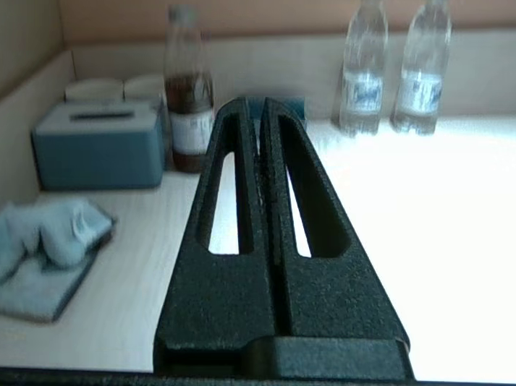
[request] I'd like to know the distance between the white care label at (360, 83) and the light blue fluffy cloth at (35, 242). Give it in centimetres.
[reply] Roughly 50.8 centimetres
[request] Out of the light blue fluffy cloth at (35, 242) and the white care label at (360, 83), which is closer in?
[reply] The light blue fluffy cloth
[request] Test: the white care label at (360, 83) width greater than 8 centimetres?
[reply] Nope
